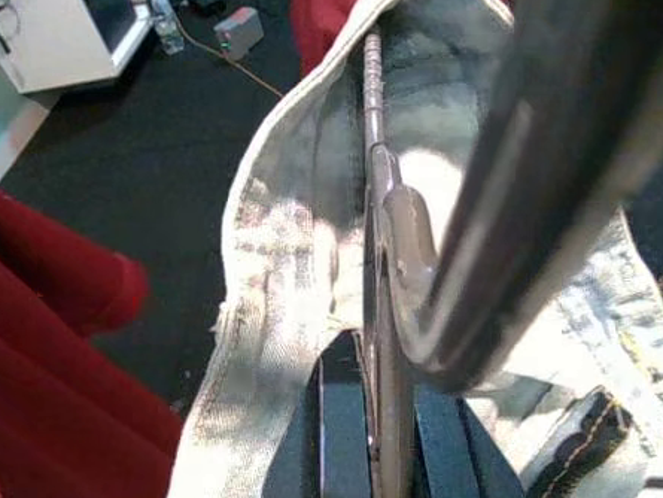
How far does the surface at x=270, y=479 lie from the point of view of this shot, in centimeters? 7.2 cm
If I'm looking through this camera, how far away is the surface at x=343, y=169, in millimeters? 125 mm
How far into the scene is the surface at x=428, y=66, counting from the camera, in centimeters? 13.3 cm
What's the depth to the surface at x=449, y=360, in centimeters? 6.1 cm
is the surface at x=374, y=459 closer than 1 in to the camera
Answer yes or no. no
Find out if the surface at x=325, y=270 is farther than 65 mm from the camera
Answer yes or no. yes
